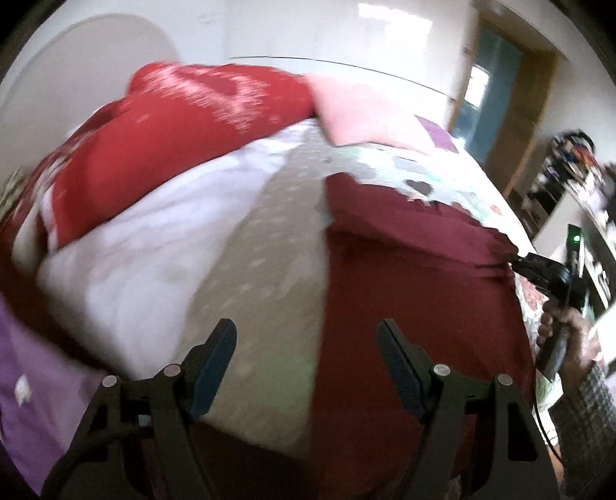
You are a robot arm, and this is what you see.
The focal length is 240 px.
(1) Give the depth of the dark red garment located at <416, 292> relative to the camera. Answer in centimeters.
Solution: 28.2cm
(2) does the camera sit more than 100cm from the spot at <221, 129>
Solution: Nope
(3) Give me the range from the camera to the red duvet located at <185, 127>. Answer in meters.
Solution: 0.354m
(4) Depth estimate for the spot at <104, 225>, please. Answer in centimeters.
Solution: 29.1cm
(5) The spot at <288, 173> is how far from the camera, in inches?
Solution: 18.0in
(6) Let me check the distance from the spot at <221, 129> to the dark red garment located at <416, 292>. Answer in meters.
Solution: 0.474m
